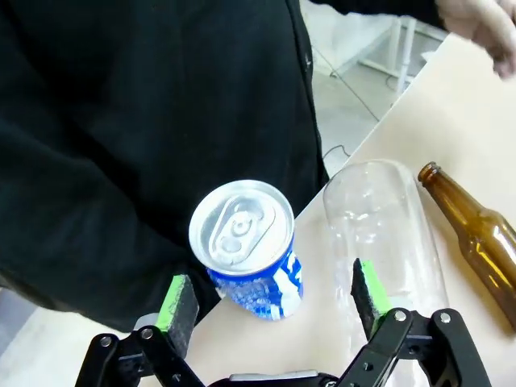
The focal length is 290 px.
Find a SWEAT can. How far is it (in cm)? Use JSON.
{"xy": [240, 233], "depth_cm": 14.0}
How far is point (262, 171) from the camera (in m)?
0.247
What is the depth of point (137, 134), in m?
0.172
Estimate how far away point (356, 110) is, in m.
1.544
